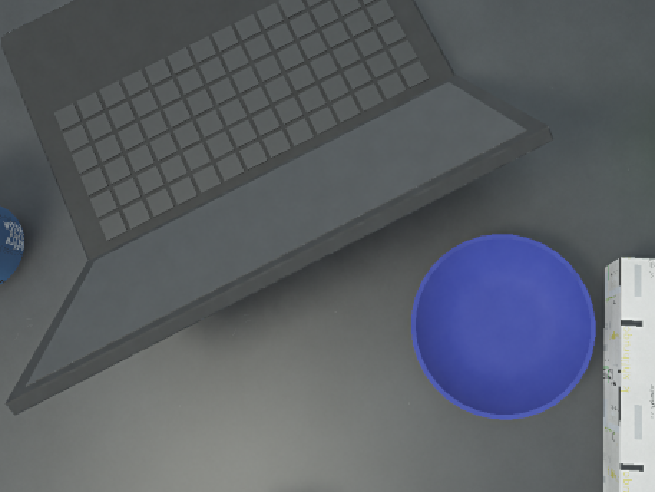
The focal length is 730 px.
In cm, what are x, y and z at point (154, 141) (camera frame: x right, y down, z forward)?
(-12.8, -7.8, 55.6)

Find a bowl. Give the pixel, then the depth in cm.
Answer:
(503,326), 49.7 cm

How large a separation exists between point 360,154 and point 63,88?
258mm

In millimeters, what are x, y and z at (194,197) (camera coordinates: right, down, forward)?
(-96, -36, 544)

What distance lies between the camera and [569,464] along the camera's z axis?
479mm

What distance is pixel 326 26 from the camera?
21.57 inches

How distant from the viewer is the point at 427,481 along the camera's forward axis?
494mm

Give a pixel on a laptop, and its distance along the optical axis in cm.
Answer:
(240,122), 54.8 cm

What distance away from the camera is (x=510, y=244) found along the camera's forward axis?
485 millimetres

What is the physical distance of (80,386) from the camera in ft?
1.80

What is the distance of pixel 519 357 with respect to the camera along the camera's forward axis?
491 millimetres

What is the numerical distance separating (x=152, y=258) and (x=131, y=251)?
0.151 feet

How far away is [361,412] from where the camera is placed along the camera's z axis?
0.51m

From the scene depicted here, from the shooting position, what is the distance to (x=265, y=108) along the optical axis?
0.55 m
